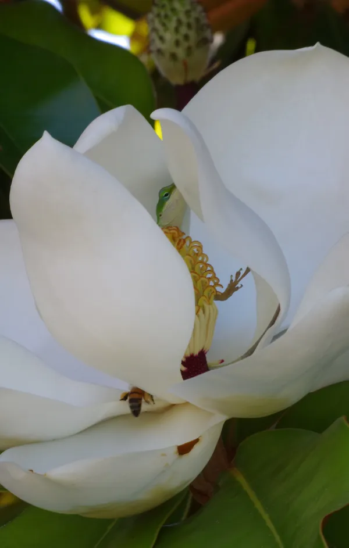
Pick the nearer of the curved white petal seen at (101, 269) and the green lizard seen at (175, 219). -> the curved white petal
Pick the nearer of the yellow stamen cluster and the point at (250, 253). -> the point at (250, 253)
Pick the nearer of the flower center and the point at (36, 167). -> the point at (36, 167)
Pick the nearer of the point at (24, 41) and the point at (288, 82). -> the point at (288, 82)
Next, the distance between the curved white petal seen at (101, 269) and the green lizard seen at (175, 219). -> 8.0 centimetres
